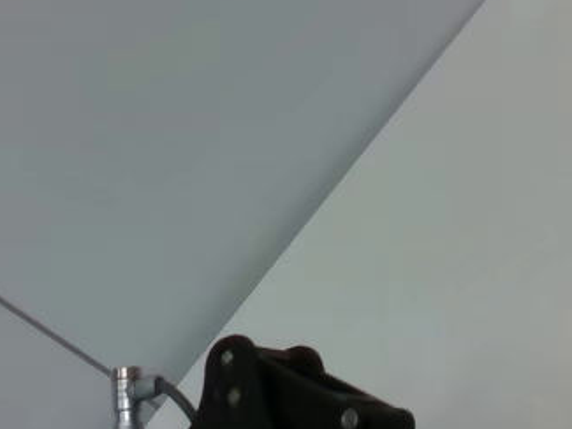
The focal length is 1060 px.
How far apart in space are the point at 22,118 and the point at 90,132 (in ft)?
0.148

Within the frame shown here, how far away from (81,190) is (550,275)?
0.307m

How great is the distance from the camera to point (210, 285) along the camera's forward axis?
2.434ft

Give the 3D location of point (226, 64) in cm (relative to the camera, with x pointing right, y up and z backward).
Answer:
(-4.0, 10.0, -70.5)

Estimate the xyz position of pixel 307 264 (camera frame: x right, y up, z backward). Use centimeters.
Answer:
(1.4, -3.3, -70.6)

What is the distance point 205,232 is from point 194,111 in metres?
0.085

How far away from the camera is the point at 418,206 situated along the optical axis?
65.5cm

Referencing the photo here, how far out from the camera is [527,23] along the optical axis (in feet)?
2.277

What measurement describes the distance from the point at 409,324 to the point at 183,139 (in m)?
0.209

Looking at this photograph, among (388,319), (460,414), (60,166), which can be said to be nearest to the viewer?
(460,414)

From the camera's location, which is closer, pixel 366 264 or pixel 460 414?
pixel 460 414

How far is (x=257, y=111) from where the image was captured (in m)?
0.722

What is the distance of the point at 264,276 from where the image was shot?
0.735 metres

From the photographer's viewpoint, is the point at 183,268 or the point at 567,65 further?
the point at 183,268

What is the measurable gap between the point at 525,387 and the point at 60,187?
327 millimetres

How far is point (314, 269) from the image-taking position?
69.8 centimetres

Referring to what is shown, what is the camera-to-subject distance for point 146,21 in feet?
2.220

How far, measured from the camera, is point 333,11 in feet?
2.382

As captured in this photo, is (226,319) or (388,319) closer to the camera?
(388,319)

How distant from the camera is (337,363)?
619 mm

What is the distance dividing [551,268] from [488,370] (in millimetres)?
61

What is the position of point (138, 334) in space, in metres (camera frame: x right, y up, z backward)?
(-0.102, -0.083, -0.730)

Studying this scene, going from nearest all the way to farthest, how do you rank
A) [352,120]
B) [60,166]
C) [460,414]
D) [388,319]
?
[460,414], [388,319], [60,166], [352,120]
